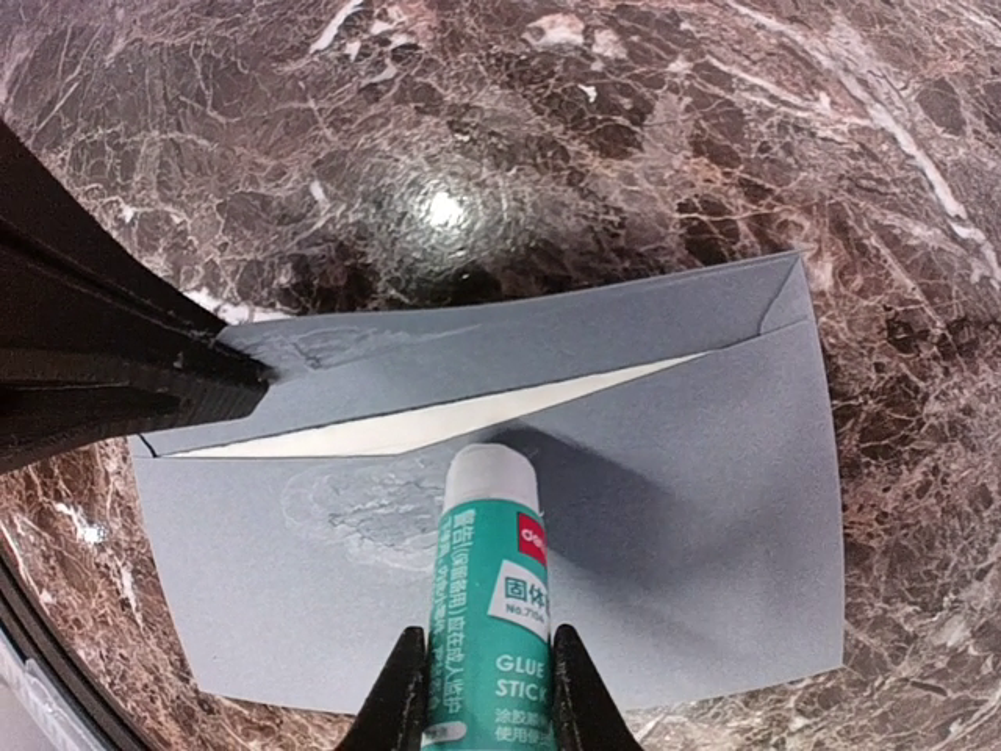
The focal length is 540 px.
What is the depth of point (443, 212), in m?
0.135
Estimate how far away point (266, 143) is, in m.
0.151
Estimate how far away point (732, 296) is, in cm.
11.6
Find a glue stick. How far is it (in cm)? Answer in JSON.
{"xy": [491, 673], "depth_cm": 7.5}
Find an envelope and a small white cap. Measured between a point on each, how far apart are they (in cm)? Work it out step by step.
Envelope: at (665, 406), depth ≈ 12.2 cm
Small white cap: at (485, 470), depth ≈ 11.4 cm
Gap in the image plane ≈ 4.4 cm
Depth gap = 12.2 - 11.4 = 0.8 cm
Total distance = sqrt(gap in the image plane^2 + depth gap^2) = sqrt(4.4^2 + 0.8^2) = 4.5 cm
